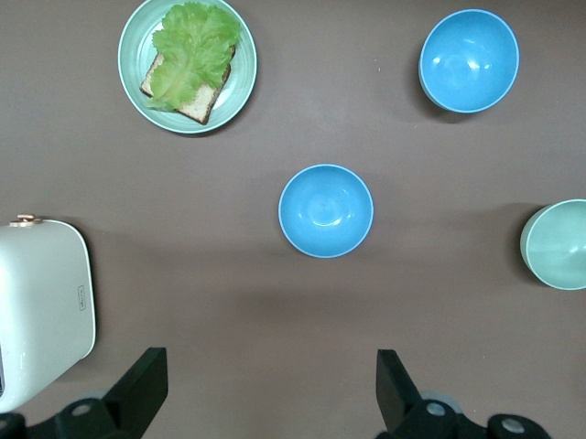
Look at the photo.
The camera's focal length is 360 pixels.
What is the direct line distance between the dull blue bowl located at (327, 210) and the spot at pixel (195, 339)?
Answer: Just about 11.9 in.
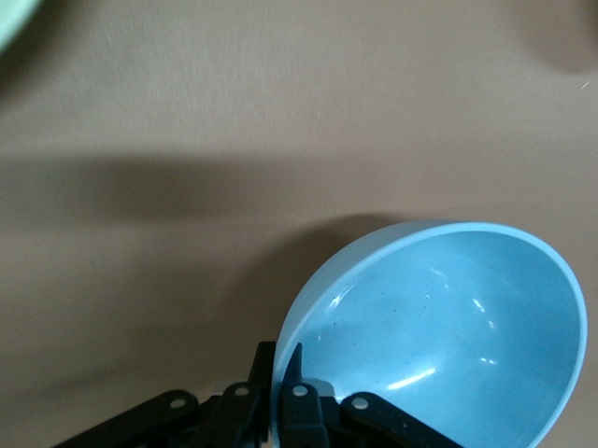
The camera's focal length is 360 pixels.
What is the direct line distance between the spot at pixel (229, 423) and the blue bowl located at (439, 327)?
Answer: Just about 5.0 in.
